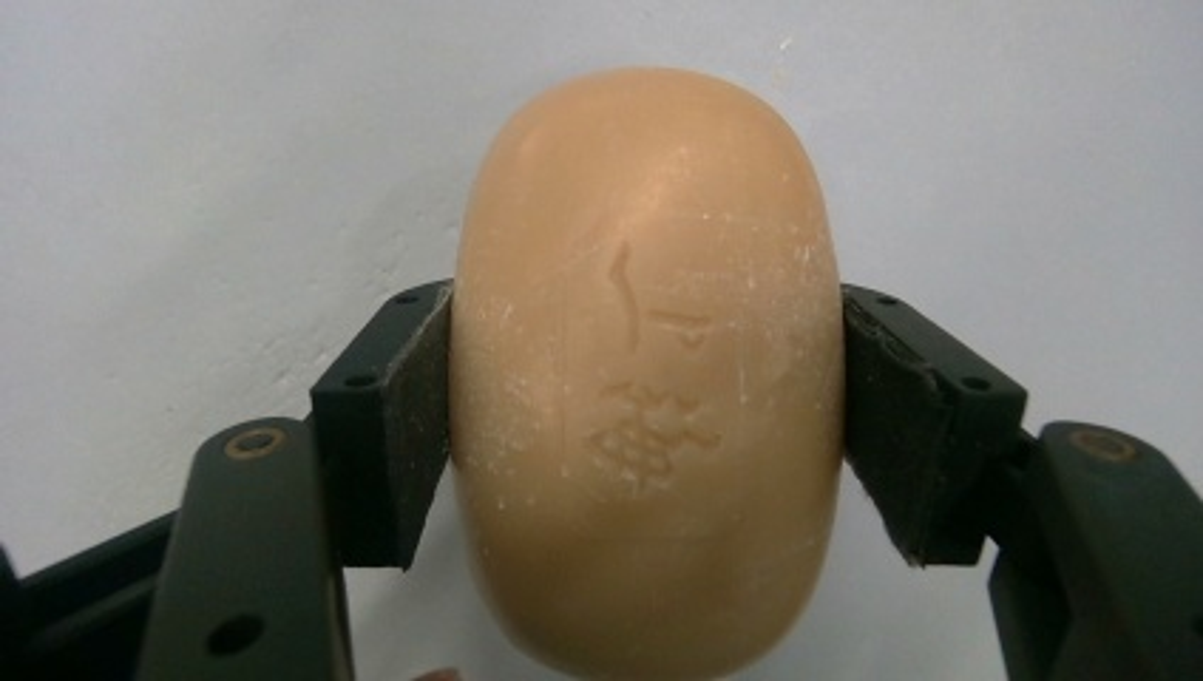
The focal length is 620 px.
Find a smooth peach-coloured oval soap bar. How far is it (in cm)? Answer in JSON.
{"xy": [648, 344], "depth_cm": 7.8}
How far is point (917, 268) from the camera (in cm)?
13.3
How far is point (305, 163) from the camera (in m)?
0.130
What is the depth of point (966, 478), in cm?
7.5
